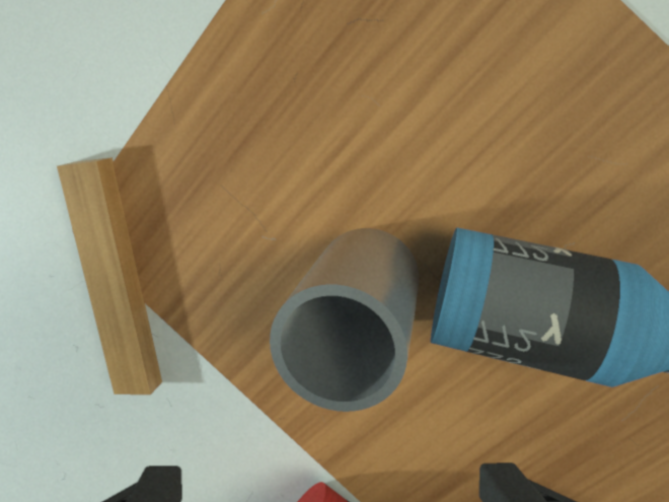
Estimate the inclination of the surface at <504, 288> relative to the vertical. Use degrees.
62°

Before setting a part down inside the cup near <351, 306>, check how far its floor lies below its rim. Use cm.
7.4 cm

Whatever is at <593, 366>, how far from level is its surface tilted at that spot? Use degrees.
24°

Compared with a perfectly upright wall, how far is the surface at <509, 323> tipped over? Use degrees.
90°

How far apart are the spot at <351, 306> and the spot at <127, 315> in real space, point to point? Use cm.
12.4 cm

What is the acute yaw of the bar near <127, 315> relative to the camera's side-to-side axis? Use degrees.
83°

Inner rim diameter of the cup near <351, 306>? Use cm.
4.3 cm

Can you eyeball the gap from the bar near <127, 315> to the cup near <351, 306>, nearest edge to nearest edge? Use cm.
10.4 cm

